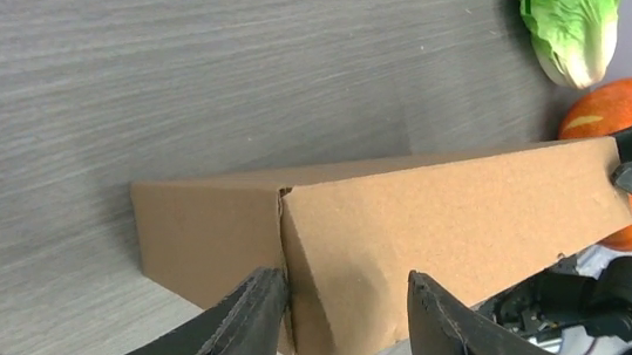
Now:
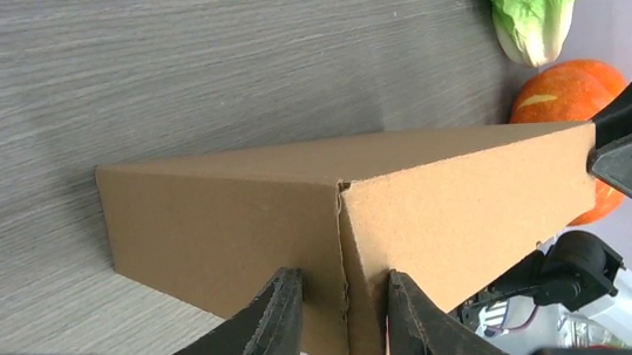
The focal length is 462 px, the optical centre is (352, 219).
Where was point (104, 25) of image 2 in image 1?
[145, 78]
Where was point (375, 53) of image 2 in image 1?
[402, 86]
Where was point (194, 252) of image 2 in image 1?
[197, 268]
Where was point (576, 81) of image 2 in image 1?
[623, 100]
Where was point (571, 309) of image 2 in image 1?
[628, 341]
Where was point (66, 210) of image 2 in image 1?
[109, 235]
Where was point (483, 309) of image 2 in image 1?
[534, 338]
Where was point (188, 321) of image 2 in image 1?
hidden
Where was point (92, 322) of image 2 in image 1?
[130, 333]
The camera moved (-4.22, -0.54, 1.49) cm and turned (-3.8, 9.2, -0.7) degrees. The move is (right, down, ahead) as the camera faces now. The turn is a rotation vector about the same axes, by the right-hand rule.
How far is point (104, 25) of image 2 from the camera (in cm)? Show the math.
Match in image 1: (145, 78)
Lens distortion: small
With the camera's turn undone = (145, 78) rotated by (3.8, -9.2, 0.7) degrees = (44, 25)
Parallax in x = 44 − 104 = -60 px
Pixels from centre = 44 − 352 = -308 px
Depth = (focal length × move right − pixels from centre × move ahead) / parallax = (462 × (-4.22) − (-308) × 1.49) / (-60) = (-1949.64 − (-458.92)) / (-60) = -1490.72 / (-60) = 24.8 cm
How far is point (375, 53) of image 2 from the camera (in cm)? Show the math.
Match in image 1: (402, 86)
Lens distortion: small
With the camera's turn undone = (402, 86) rotated by (3.8, -9.2, 0.7) degrees = (330, 53)
Parallax in x = 330 − 375 = -45 px
Pixels from centre = 330 − 352 = -22 px
Depth = (focal length × move right − pixels from centre × move ahead) / parallax = (462 × (-4.22) − (-22) × 1.49) / (-45) = (-1949.64 − (-32.78)) / (-45) = -1916.86 / (-45) = 42.6 cm
